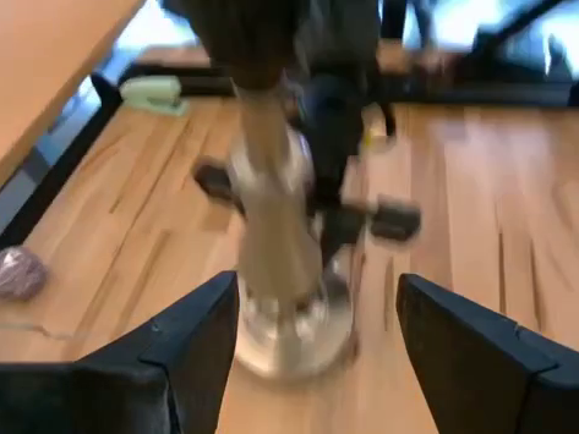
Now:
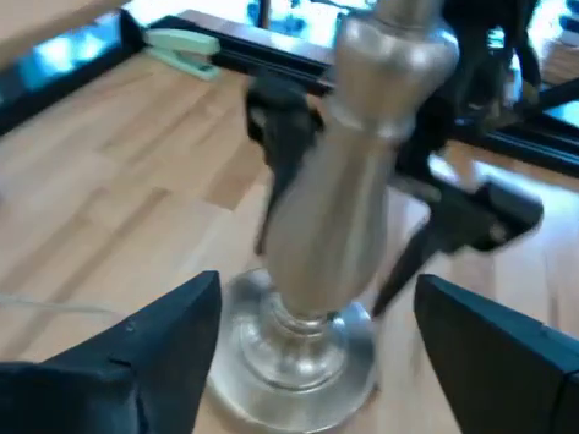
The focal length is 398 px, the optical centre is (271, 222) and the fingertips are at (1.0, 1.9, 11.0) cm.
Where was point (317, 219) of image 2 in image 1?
[265, 252]
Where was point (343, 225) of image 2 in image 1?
[284, 251]
